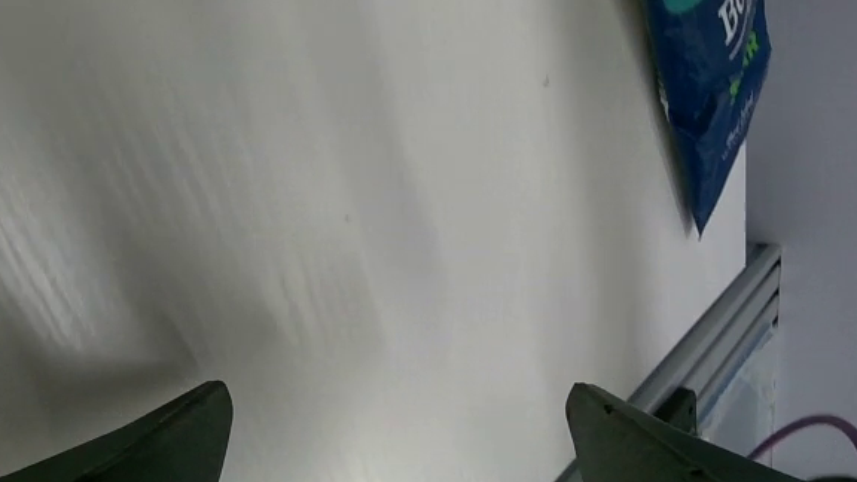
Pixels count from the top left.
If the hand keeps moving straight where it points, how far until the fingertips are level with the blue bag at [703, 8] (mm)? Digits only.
190
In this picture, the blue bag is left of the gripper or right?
right
